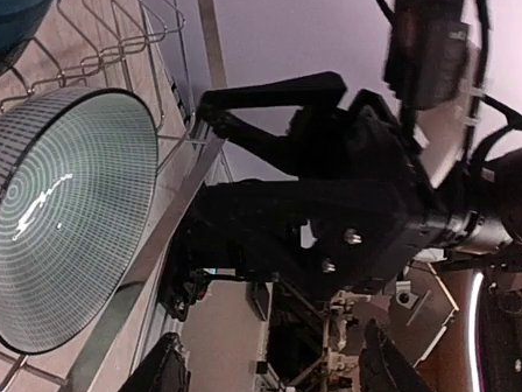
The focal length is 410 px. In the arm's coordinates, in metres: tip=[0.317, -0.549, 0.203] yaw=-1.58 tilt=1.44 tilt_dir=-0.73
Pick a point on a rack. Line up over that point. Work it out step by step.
Rack: at (117, 14)
Going straight down, the gripper lands at: (5, 319)
Error right in the picture ≈ 0.164 m
Error up in the picture ≈ 0.281 m
Picture right, in the arm's axes = (cos(yaw), sin(yaw)) = (cos(-1.58), sin(-1.58)) = (-0.009, -1.000)
Picture up, in the arm's axes = (-sin(yaw), cos(yaw)) = (1.000, -0.009)
Move = error right * picture right + error up * picture up = 0.164 * (-0.009, -1.000) + 0.281 * (1.000, -0.009) = (0.280, -0.167) m
Target = tip + move = (0.317, -0.549) + (0.280, -0.167) = (0.597, -0.716) m
Length of the move = sqrt(0.280^2 + (-0.167)^2) = 0.326 m
Already lined up (within 0.02 m)? 0.326 >= 0.02, so no
